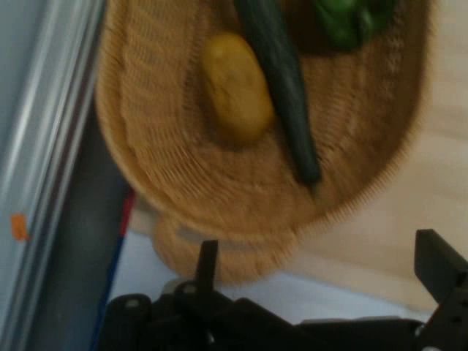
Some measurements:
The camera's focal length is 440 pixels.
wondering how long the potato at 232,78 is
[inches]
The longest side of the potato at 232,78 is approximately 3.7 in.
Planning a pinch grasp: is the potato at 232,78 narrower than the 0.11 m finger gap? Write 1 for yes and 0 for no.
1
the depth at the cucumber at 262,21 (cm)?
From the viewpoint of this photo, the cucumber at 262,21 is 36.3 cm away.
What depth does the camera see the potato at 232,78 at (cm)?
The potato at 232,78 sits 36.0 cm from the camera.
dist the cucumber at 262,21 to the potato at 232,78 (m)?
Straight-line distance, the cucumber at 262,21 to the potato at 232,78: 0.053 m.
